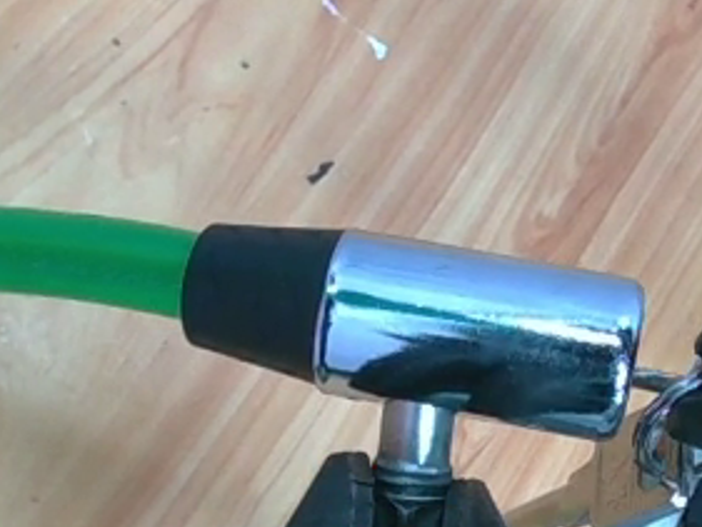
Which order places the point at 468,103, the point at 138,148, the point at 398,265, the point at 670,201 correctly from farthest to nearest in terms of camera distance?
the point at 670,201
the point at 468,103
the point at 138,148
the point at 398,265

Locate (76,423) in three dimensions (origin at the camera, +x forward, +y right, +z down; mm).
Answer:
(258, -65, 38)

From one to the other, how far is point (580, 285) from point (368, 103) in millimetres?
185

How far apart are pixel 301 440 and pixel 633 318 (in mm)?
166

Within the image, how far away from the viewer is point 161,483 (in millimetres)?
265

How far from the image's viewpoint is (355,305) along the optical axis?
0.428 ft

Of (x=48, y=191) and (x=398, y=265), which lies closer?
(x=398, y=265)

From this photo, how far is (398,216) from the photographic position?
30.7cm

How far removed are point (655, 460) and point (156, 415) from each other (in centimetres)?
15.8

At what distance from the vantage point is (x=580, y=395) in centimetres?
12.7

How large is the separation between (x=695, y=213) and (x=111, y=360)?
0.202 metres

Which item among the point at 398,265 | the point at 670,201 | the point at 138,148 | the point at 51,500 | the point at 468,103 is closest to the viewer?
the point at 398,265

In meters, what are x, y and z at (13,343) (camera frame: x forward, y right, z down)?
(0.255, -0.078, 0.019)

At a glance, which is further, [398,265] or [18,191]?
[18,191]

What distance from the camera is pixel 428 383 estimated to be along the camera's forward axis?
0.130 metres

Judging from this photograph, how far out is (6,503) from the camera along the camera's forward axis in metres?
0.249

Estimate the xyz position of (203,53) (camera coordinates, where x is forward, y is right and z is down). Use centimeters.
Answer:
(28.9, -3.8, -5.4)

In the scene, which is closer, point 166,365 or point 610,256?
point 166,365

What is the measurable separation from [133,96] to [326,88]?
0.177 ft

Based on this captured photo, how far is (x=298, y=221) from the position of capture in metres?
0.293

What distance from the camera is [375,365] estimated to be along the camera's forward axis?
0.430 feet

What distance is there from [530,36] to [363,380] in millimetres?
230

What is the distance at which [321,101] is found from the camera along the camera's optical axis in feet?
0.990
